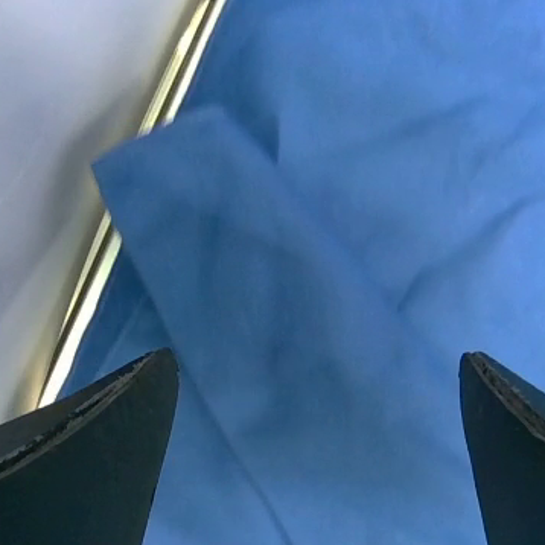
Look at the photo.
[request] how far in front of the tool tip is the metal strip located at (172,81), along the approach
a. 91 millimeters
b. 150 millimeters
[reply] a. 91 millimeters
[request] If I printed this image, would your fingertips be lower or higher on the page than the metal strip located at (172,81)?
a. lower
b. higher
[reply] a. lower
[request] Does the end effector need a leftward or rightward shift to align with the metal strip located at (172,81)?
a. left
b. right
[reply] a. left
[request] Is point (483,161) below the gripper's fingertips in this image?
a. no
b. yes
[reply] a. no
